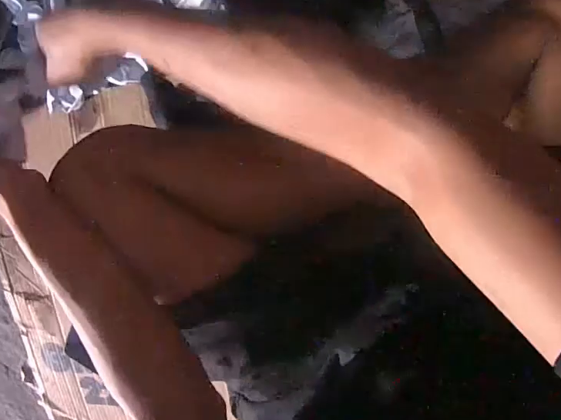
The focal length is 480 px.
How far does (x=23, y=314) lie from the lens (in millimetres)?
701

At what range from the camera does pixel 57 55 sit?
0.332 m

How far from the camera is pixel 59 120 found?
2.069 feet

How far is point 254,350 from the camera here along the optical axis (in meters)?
0.479

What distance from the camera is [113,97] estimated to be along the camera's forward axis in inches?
24.39

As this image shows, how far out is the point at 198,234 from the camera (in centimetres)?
45.4

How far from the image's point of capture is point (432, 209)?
23.5 centimetres

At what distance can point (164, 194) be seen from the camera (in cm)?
44.7
